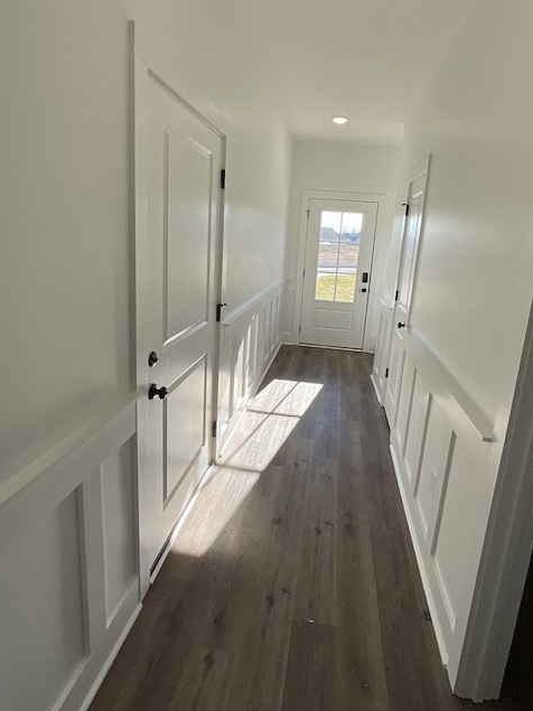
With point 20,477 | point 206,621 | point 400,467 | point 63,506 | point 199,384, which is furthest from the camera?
point 400,467

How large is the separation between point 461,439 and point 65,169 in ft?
5.01

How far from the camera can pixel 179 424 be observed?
6.40 ft

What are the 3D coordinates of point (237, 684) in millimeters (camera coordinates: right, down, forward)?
(-85, 1075, 1464)

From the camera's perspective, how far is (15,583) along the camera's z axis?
1013 mm

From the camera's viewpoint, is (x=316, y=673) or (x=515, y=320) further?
(x=316, y=673)

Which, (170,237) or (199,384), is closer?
(170,237)

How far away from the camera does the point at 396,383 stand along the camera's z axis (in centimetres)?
303

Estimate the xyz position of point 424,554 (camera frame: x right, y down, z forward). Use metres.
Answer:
(0.74, 0.91, 1.91)

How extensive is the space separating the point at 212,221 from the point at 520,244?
142cm

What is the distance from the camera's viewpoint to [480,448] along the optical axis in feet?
4.26

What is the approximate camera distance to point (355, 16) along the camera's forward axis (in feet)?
6.16

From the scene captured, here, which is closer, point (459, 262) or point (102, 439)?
point (102, 439)

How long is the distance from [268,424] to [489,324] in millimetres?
2164

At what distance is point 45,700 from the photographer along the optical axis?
3.95 feet

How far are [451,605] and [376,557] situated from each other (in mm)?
518

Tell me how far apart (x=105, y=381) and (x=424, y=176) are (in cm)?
233

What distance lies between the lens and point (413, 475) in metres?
2.25

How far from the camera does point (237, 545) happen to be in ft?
6.70

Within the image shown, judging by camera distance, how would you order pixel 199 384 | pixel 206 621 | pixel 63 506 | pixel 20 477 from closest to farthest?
pixel 20 477 → pixel 63 506 → pixel 206 621 → pixel 199 384

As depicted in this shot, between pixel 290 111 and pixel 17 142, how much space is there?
352 centimetres

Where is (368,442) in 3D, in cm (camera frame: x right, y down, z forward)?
(78, 64, 304)

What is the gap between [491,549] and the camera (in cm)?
123
